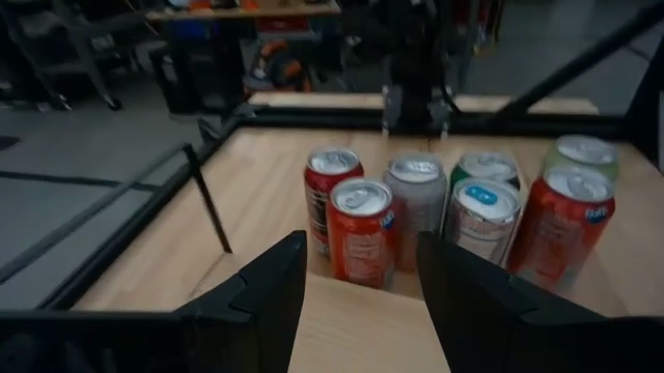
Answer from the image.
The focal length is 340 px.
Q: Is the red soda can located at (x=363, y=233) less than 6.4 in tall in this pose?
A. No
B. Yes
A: B
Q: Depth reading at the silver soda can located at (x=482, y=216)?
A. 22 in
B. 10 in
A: B
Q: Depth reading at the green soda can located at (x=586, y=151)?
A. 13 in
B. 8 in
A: A
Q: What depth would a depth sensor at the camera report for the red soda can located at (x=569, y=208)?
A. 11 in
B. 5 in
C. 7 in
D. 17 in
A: A
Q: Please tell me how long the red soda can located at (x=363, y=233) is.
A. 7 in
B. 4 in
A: B
